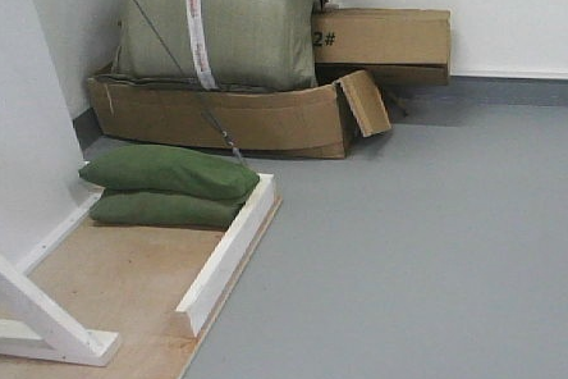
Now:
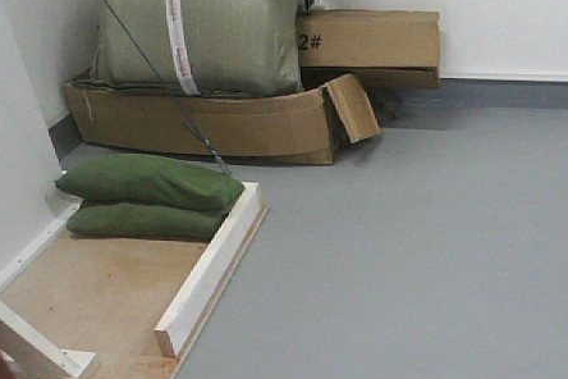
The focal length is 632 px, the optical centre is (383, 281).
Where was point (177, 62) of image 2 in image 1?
[196, 57]
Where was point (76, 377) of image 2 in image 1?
[99, 355]
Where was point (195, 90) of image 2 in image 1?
[213, 84]
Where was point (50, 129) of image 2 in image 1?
[74, 121]
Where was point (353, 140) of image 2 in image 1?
[365, 134]
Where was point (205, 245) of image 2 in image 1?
[222, 233]
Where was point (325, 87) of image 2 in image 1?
[338, 83]
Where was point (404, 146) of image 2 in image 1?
[415, 141]
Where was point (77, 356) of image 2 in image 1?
[101, 336]
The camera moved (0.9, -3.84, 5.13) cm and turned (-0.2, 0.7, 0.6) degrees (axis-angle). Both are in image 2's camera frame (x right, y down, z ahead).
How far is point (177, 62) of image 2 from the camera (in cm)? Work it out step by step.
Match in image 1: (196, 57)
Lens distortion: small
Without the rotation = (196, 57) rotated by (0.2, -0.7, -0.6) degrees = (185, 56)
Disparity in x = 185 - 177 = 8 px, too small to triangulate
Estimated depth ≈ 196.4 cm
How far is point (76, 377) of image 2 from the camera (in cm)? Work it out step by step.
Match in image 1: (99, 355)
Lens distortion: small
Without the rotation = (99, 355) rotated by (0.2, -0.7, -0.6) degrees = (91, 356)
Disparity in y = 356 - 377 = -21 px
Pixels from centre = 356 - 281 = 75 px
Depth = (focal length × move down - pixels from centre × move ahead) / disparity = (632 × (-3.84) - 75 × 5.13) / (-21) = (-2426.88 - 384.75) / (-21) = -2811.63 / (-21) = 133.9 cm
